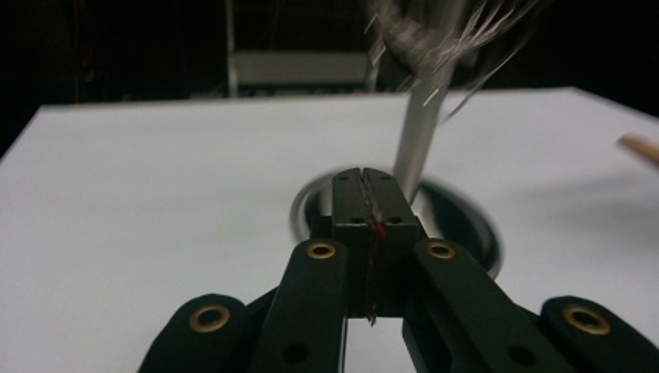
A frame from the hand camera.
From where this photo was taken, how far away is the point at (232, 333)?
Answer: The point at (232, 333) is at a depth of 5.0 cm.
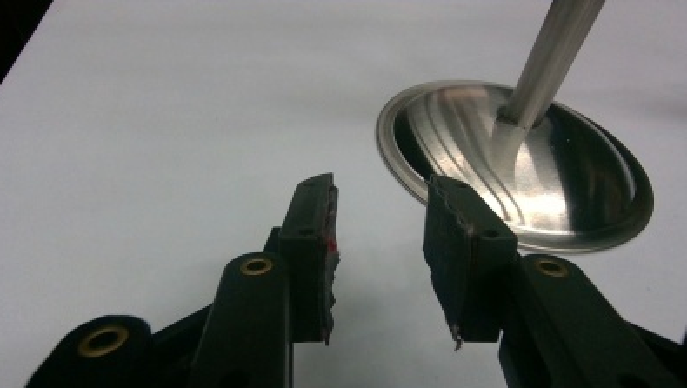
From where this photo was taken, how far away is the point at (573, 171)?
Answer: The point at (573, 171) is at a depth of 18.8 cm.
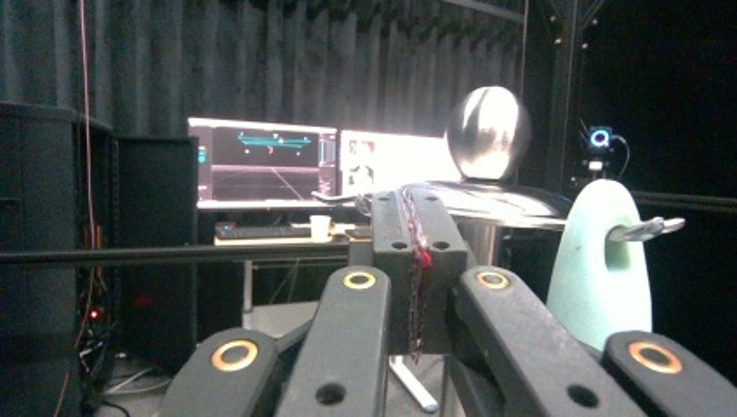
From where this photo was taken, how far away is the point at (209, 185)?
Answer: The point at (209, 185) is at a depth of 142.1 cm.
